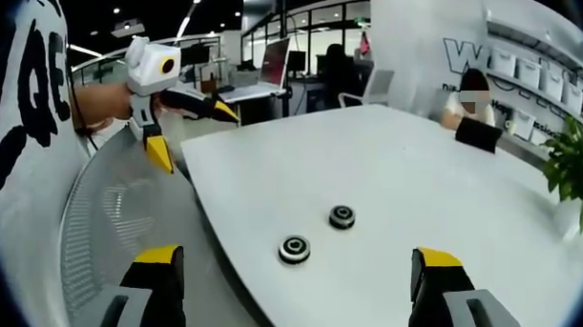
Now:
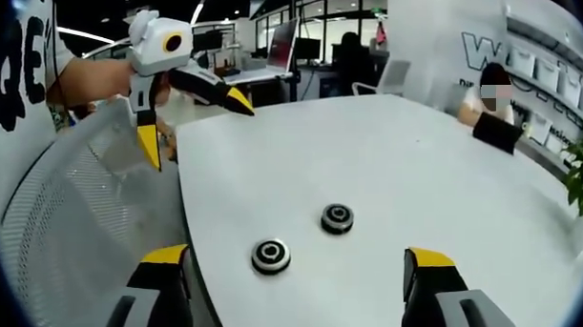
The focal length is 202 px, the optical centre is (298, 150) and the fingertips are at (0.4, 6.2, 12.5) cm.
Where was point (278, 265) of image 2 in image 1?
[301, 256]
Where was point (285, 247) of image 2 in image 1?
[306, 242]
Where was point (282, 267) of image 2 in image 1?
[304, 258]
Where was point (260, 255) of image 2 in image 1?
[287, 249]
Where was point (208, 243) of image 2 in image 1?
[236, 242]
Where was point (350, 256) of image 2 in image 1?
[358, 250]
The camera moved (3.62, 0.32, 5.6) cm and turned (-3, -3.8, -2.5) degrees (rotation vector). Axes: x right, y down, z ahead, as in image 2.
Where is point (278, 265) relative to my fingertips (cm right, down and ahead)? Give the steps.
In image 1: (301, 256)
Lens distortion: too large to triangulate
Estimated depth ≈ 18.3 cm
Right of the camera ≈ -2.0 cm
Down from the camera ≈ 11.8 cm
Offset = (right, down, depth) - fingertips = (-2.0, 11.8, 18.3) - (0.4, 6.2, 12.5) = (-2.4, 5.6, 5.8) cm
Would the fingertips close on that exact spot? no
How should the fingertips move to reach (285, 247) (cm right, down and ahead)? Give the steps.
In image 1: (306, 242)
Lens distortion: small
Without the rotation = (306, 242) rotated by (3, 3.8, 2.5) degrees = (315, 230)
Shift in x = 315 - 285 = 30 px
Pixels from centre = 315 - 298 = 17 px
Depth = (focal length · move right - pixels from centre · move ahead) / shift = (202 · 3.62 - 17 · 5.6) / 30 = (731.24 - 95.2) / 30 = 636.04 / 30 = 21.2 cm
Right of the camera ≈ -1.4 cm
Down from the camera ≈ 11.0 cm
Offset = (right, down, depth) - fingertips = (-1.4, 11.0, 21.2) - (0.4, 6.2, 12.5) = (-1.8, 4.8, 8.7) cm
Would the fingertips close on that exact spot? no
